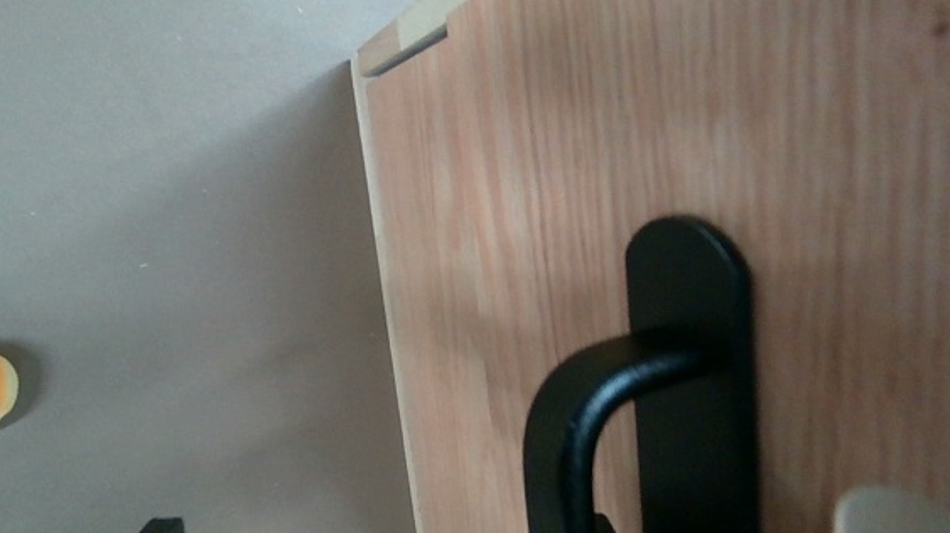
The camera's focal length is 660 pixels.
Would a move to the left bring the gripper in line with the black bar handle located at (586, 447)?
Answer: No
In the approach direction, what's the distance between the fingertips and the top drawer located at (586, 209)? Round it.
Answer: About 1 cm, forward only.
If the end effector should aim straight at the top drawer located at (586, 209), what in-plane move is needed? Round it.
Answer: 5 cm right and 7 cm up, then it's aligned.
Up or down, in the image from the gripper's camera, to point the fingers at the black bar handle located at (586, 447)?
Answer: Up from the camera's view.
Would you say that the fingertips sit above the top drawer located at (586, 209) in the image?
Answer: No.
